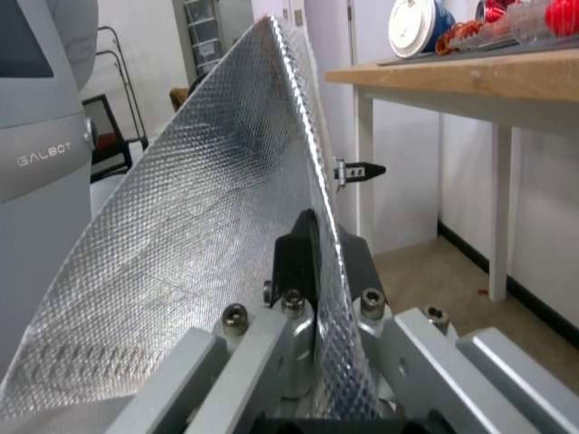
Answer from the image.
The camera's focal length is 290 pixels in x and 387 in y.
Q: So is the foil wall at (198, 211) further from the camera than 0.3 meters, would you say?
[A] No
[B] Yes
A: A
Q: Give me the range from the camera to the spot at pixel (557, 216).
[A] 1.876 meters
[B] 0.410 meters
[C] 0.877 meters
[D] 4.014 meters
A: C
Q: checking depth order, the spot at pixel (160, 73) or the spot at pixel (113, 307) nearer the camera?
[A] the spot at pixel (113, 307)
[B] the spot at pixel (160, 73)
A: A
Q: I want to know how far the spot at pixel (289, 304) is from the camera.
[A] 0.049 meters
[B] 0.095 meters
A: B
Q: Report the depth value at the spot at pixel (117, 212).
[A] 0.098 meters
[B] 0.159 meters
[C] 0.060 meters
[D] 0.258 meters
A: B
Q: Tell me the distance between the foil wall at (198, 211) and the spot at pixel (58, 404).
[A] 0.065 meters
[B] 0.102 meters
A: B
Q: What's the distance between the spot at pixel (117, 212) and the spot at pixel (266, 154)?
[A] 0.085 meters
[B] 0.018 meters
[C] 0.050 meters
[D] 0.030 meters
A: A
